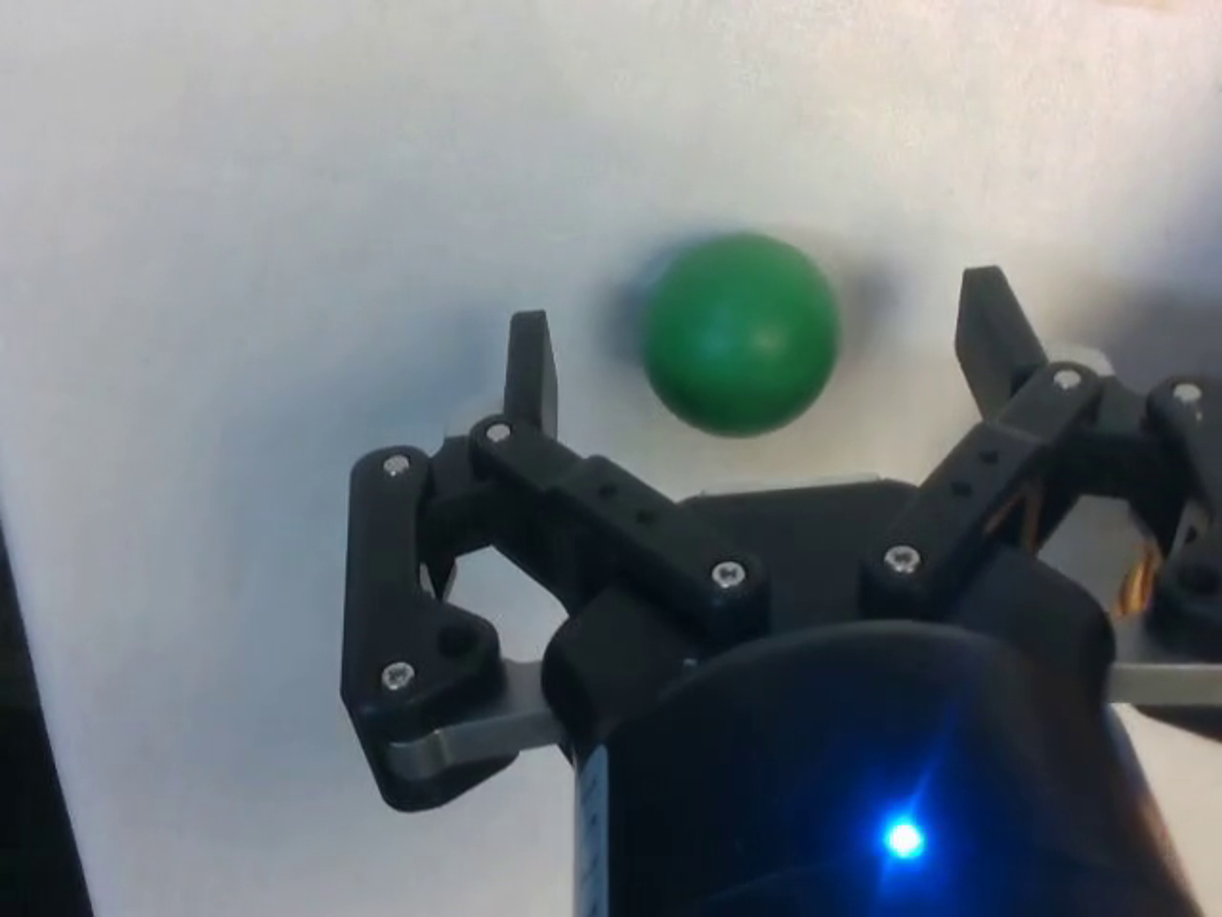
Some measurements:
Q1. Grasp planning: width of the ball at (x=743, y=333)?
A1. ~4.3 cm.

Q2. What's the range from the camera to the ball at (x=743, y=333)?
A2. ~23.3 cm.

